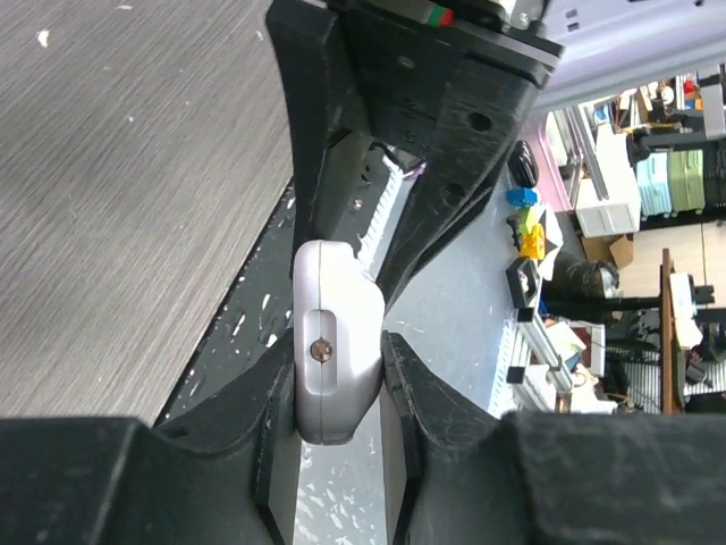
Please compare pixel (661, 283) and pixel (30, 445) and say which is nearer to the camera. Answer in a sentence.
Pixel (30, 445) is closer to the camera.
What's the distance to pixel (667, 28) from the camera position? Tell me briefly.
About 652 mm from the camera.
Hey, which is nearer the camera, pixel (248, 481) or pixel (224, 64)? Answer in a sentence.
Pretty sure it's pixel (248, 481).
